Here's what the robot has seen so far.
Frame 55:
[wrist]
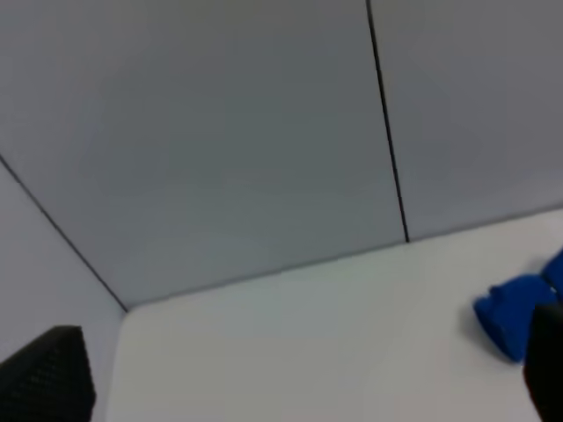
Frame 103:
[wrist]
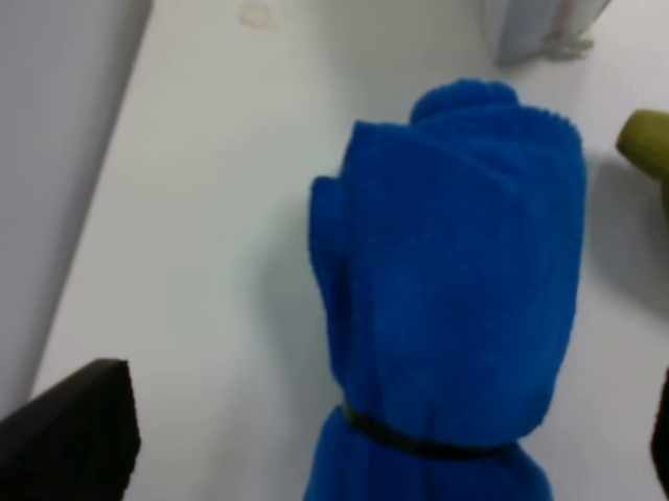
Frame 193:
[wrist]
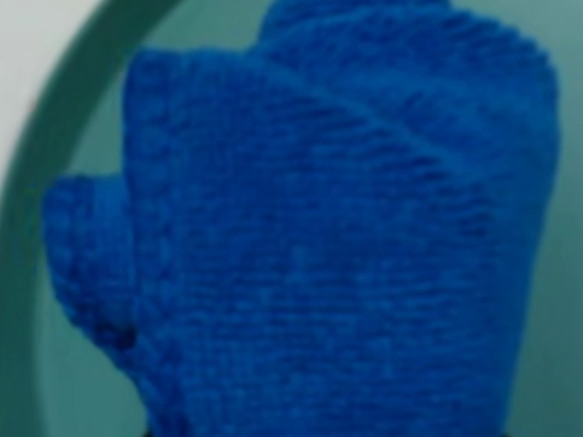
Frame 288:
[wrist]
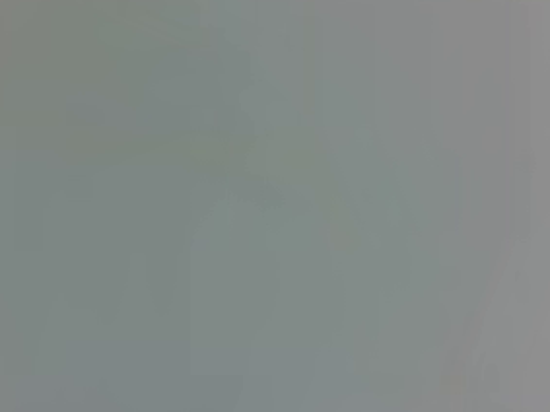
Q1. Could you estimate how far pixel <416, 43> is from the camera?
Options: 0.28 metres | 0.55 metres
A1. 0.55 metres

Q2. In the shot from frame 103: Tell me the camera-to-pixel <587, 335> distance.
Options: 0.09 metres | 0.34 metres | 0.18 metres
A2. 0.18 metres

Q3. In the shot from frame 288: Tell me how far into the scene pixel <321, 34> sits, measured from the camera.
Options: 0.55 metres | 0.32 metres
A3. 0.55 metres

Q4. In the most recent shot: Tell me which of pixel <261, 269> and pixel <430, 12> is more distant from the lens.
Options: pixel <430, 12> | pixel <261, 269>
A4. pixel <430, 12>

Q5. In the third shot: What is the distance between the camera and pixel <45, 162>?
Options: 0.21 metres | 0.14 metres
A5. 0.21 metres

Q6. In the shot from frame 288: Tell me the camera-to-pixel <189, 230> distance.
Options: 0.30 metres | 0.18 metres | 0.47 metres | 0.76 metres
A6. 0.47 metres

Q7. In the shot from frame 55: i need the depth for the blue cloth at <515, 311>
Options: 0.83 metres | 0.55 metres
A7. 0.55 metres

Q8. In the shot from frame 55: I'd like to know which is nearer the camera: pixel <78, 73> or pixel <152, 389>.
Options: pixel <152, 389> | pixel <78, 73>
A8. pixel <78, 73>

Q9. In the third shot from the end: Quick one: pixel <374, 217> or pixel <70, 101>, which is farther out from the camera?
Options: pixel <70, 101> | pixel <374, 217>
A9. pixel <70, 101>

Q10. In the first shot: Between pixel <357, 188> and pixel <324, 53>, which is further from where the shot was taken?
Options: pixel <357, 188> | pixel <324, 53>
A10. pixel <357, 188>

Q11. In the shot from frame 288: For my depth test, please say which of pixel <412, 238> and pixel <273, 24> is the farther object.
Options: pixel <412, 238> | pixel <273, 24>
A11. pixel <273, 24>

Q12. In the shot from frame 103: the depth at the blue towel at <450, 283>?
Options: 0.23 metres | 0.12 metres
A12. 0.12 metres

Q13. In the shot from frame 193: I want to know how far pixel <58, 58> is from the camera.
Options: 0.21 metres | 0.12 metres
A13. 0.21 metres

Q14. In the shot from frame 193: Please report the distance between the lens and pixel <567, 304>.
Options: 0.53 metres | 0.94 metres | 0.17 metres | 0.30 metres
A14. 0.17 metres

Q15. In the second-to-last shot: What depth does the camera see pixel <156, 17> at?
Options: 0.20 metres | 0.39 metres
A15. 0.20 metres

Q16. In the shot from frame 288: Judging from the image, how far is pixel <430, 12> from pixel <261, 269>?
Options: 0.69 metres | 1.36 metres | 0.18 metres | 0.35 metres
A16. 0.18 metres

